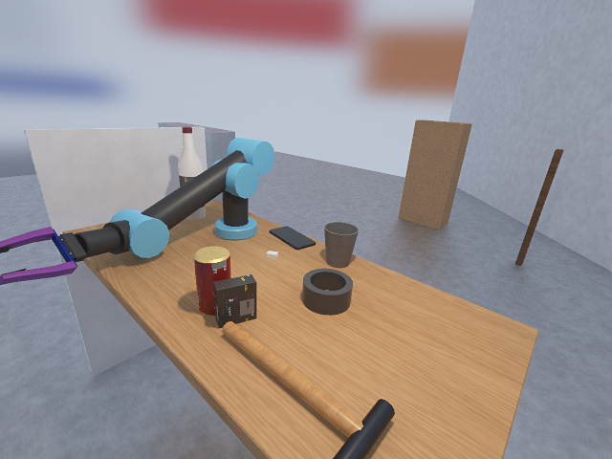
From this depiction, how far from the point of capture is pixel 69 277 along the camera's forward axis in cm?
103.7

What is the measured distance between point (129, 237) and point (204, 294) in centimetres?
27.4

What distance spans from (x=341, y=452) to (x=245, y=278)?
1.035 ft

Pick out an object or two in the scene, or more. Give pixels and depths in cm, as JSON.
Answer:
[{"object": "can", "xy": [209, 273], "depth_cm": 55.9}, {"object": "box", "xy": [235, 299], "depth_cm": 56.0}, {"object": "hammer", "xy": [317, 400], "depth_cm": 41.4}, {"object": "phone", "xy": [292, 237], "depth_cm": 94.7}]

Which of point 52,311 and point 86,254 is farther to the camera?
point 52,311

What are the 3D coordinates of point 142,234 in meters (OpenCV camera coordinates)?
(-0.386, 0.012, 0.730)

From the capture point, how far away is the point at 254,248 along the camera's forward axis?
0.884 meters

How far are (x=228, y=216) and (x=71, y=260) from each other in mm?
403

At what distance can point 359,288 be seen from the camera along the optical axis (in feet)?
2.358

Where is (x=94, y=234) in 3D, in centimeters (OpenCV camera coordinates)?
(-45.0, 1.1, 65.5)

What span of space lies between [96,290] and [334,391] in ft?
3.396

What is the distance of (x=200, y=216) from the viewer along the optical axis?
107.0 cm

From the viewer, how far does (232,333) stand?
526mm

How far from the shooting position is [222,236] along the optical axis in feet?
3.031

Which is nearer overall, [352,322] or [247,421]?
[247,421]

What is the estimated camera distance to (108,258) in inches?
30.81

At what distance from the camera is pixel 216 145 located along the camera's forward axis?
187.4cm

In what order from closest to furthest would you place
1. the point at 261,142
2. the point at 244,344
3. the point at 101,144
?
the point at 244,344 < the point at 261,142 < the point at 101,144
